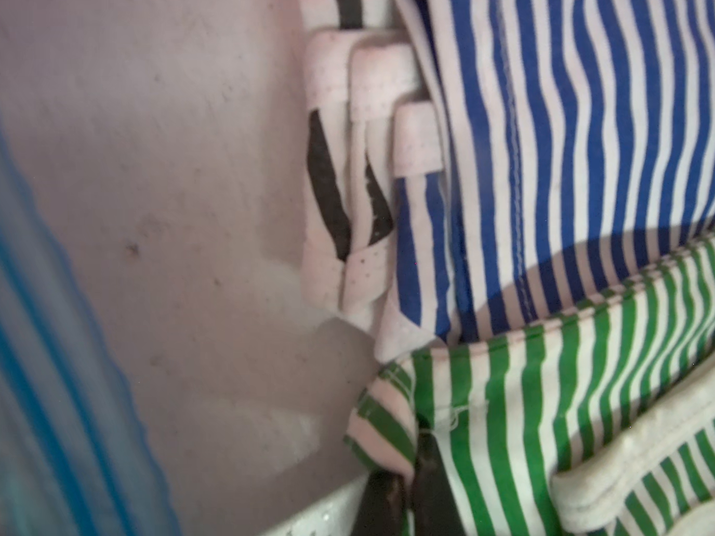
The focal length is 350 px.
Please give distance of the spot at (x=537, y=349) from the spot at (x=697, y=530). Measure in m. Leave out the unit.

0.080

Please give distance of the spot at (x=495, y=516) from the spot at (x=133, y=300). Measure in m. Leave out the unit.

0.105

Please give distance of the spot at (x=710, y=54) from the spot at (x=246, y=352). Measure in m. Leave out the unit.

0.140

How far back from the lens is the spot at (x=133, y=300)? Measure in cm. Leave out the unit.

7.9

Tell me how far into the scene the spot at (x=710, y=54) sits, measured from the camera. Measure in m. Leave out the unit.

0.080

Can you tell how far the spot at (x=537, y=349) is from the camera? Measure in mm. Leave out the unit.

86

